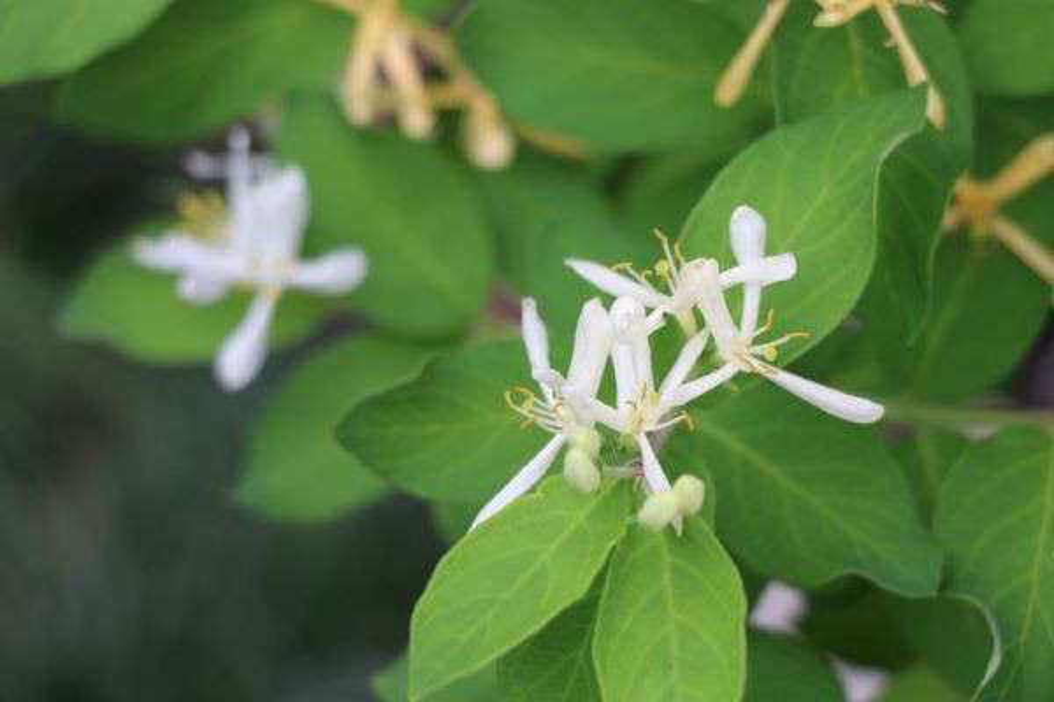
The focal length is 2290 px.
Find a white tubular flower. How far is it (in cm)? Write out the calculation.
Pixel: (559, 404)
Opposite edges: (478, 525), (589, 300)
Span in pixels = √((589 − 478)² + (525 − 300)²) = 251 px
Real span ≈ 2.6 cm
Distance = focal length × real span / span in pixels = 2290 × 2.6 / 251 = 23.7 cm
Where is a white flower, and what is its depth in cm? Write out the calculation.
Pixel: (649, 408)
Opposite edges: (631, 297), (678, 532)
Span in pixels = √((678 − 631)² + (532 − 297)²) = 240 px
Real span ≈ 2.5 cm
Distance = focal length × real span / span in pixels = 2290 × 2.5 / 240 = 23.9 cm
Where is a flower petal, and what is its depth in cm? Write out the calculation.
Pixel: (828, 397)
Opposite edges: (761, 374), (880, 418)
Span in pixels = √((880 − 761)² + (418 − 374)²) = 127 px
Real span ≈ 1.3 cm
Distance = focal length × real span / span in pixels = 2290 × 1.3 / 127 = 23.4 cm
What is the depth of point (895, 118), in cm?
24.0
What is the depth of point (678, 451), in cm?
25.4
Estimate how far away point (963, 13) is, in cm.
28.1
